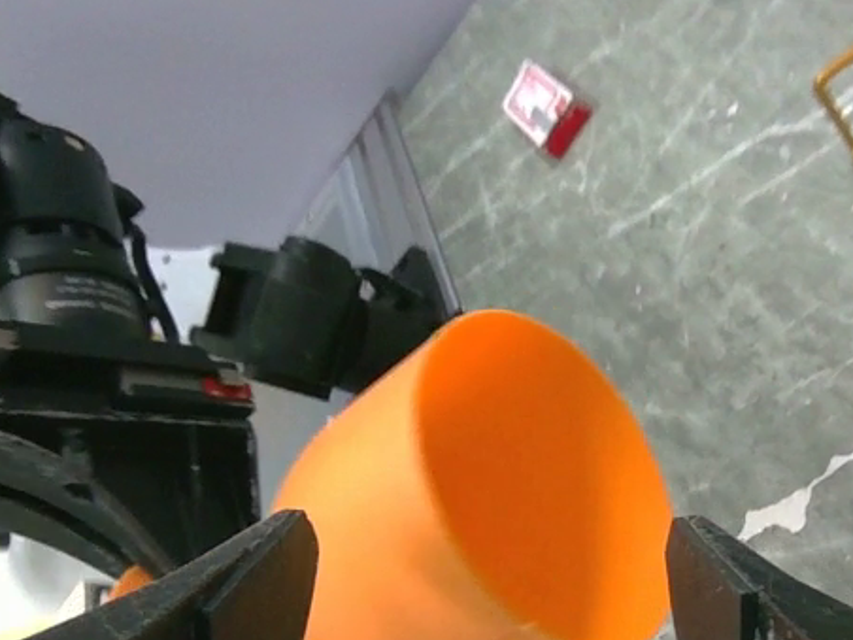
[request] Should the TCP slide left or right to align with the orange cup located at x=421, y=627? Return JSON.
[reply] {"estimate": "left"}
